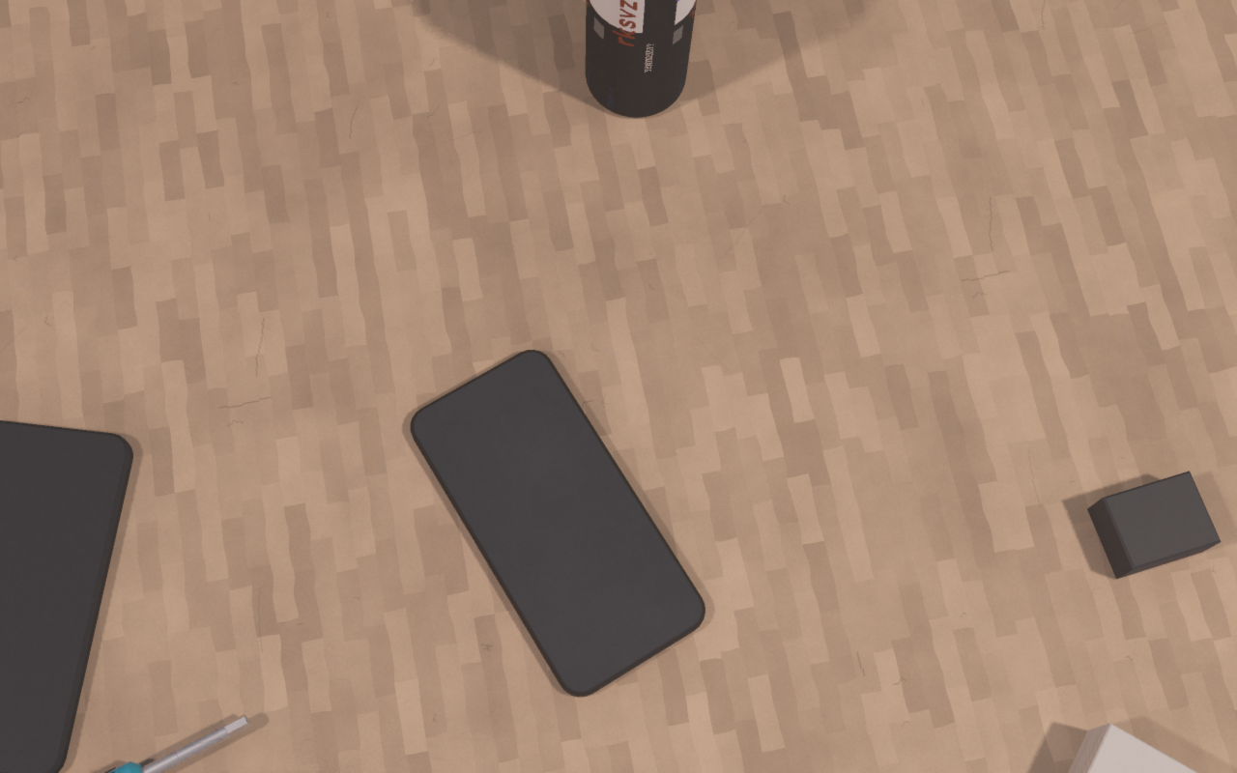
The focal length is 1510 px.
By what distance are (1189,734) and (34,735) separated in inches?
20.56

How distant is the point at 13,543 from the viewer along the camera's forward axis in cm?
69.9

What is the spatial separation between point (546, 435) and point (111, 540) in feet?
0.682

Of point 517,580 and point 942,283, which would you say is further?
point 942,283

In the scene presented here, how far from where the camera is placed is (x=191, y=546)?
2.326 ft

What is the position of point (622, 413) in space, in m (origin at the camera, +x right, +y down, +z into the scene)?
(0.002, 0.013, 0.736)

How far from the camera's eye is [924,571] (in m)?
0.715

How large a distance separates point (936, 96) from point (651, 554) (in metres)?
0.292

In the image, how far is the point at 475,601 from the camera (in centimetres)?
70.4

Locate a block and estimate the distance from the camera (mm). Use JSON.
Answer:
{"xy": [1153, 525], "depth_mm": 700}

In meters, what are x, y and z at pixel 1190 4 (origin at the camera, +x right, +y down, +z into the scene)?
(0.310, -0.207, 0.819)

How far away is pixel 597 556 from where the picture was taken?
0.704 m

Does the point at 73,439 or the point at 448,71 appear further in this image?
the point at 448,71

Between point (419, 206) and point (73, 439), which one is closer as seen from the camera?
point (73, 439)

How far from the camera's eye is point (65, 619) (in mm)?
688

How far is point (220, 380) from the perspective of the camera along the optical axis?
73.5 centimetres

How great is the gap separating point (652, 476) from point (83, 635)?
0.891 feet

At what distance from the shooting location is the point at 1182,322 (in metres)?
0.759
